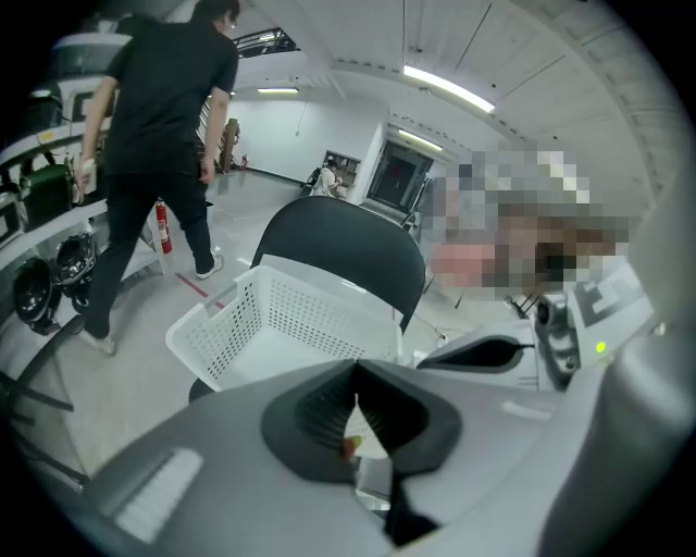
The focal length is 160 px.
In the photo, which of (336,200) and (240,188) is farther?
(240,188)

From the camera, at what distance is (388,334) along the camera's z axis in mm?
346

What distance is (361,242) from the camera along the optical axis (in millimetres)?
393

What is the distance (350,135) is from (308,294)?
14.108 feet

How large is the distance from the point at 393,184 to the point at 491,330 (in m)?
6.27

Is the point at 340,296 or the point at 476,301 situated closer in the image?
the point at 340,296

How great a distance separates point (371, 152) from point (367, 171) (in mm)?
530

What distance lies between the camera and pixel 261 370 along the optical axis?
339mm

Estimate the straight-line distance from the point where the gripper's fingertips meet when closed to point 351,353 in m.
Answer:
0.33

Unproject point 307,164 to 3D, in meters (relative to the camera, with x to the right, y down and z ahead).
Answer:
(-1.149, -2.823, 3.516)

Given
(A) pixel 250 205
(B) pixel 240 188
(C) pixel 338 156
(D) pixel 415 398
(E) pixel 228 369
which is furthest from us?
(C) pixel 338 156

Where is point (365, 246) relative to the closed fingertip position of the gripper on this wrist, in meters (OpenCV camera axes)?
(0.023, -0.131, 0.283)

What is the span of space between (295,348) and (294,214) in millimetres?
358

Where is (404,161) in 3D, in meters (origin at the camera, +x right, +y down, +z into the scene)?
(1.740, -4.024, 4.811)

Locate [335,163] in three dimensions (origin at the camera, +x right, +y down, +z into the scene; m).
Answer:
(-0.425, -2.710, 3.399)

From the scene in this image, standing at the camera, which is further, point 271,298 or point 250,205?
point 250,205

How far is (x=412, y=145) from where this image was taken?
163.73 inches

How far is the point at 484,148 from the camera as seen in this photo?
260.6 cm

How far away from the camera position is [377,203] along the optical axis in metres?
5.68

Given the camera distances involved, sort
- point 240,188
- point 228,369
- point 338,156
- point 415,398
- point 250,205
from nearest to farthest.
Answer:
1. point 415,398
2. point 228,369
3. point 250,205
4. point 240,188
5. point 338,156

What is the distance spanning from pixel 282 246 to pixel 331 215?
0.486ft

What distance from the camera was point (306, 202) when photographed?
38.4 cm

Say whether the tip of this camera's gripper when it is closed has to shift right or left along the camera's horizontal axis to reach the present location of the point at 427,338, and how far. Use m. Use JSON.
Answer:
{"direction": "right", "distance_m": 0.608}

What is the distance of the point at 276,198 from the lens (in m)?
2.73

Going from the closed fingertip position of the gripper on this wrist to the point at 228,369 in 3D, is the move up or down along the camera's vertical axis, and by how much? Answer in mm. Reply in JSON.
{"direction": "down", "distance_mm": 163}

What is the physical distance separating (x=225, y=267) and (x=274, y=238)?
3.575ft

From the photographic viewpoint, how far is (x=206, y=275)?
3.170ft
